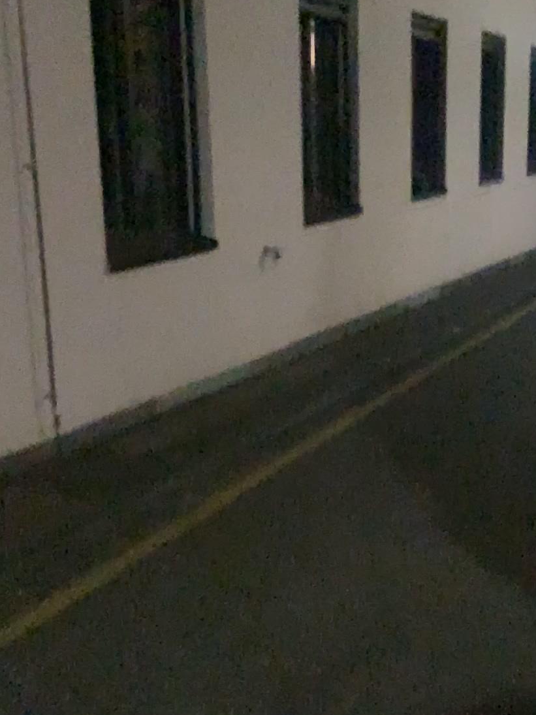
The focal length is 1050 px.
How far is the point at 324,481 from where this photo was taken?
4.90 m

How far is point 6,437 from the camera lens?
4.88m

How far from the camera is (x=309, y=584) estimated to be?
3.76 meters

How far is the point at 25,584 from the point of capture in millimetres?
3834

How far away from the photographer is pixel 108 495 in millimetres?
4708

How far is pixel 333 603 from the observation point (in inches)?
141

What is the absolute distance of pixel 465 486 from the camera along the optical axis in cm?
470

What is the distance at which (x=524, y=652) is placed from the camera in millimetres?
3139

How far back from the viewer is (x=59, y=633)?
3.45 meters

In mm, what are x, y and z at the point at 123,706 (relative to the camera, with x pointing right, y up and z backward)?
(-401, -972, -2958)
